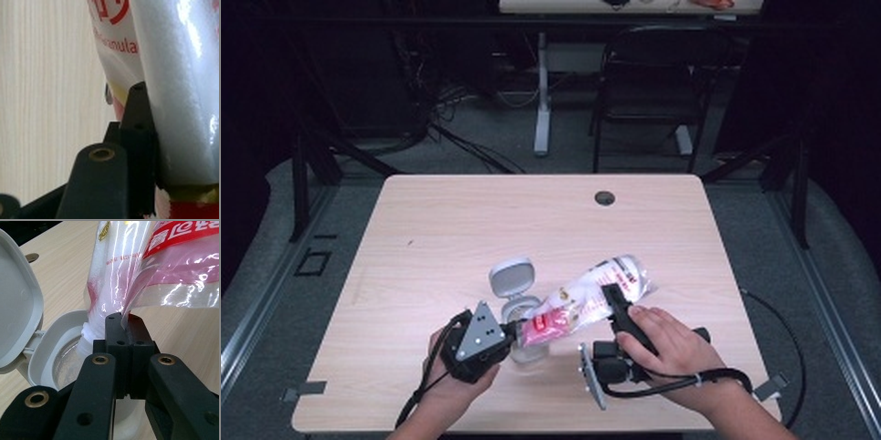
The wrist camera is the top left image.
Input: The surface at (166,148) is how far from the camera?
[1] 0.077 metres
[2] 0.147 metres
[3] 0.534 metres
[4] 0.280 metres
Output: [1] 0.077 metres
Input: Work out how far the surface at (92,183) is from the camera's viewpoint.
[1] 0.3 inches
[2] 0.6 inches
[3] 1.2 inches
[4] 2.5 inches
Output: [4] 2.5 inches
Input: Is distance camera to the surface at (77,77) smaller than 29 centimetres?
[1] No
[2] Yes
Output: [1] No
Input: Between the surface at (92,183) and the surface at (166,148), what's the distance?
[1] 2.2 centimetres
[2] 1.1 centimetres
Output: [1] 2.2 centimetres
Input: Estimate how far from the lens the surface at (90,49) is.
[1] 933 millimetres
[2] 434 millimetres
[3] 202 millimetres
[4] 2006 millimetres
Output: [2] 434 millimetres
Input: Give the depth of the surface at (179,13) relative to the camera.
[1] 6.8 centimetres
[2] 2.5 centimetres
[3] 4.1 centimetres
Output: [1] 6.8 centimetres
